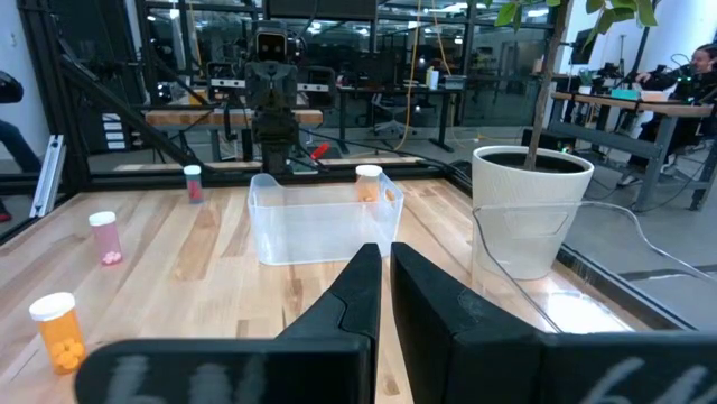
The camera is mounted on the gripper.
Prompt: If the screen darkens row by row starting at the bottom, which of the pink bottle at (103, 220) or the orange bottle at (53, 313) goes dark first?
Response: The orange bottle.

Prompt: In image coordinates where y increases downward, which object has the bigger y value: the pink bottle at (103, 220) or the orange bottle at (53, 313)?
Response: The orange bottle.

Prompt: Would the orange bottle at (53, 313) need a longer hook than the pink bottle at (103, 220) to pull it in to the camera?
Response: No.

